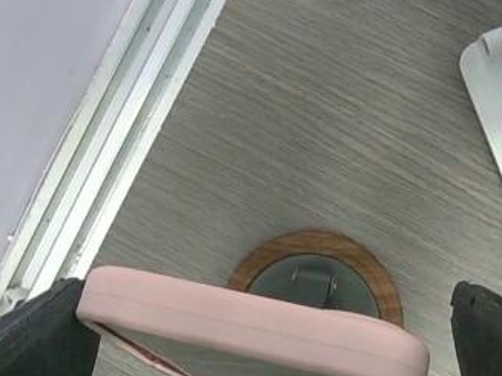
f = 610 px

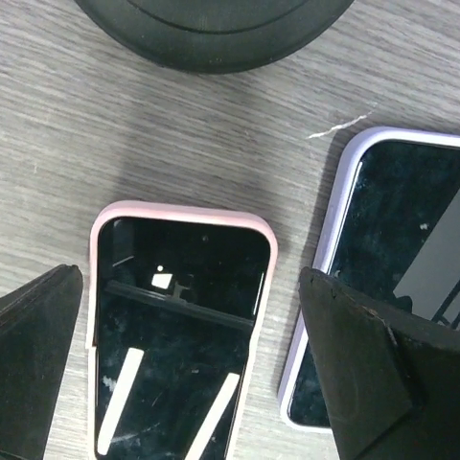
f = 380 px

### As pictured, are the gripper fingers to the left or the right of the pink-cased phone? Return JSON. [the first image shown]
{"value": "left"}

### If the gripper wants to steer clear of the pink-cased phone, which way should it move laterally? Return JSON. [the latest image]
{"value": "right"}

